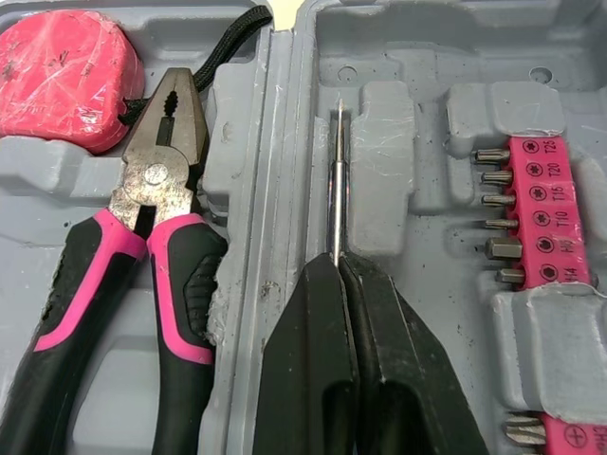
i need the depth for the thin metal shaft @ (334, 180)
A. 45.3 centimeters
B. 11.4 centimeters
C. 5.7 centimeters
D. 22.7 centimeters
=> B
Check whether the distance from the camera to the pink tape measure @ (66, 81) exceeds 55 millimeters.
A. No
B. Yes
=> B
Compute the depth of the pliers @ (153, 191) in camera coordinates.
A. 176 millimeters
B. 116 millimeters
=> B
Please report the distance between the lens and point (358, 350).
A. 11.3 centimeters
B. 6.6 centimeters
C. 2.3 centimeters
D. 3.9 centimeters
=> B
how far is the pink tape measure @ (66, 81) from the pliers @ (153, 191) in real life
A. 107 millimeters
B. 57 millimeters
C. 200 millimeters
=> B
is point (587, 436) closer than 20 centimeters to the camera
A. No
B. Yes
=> B
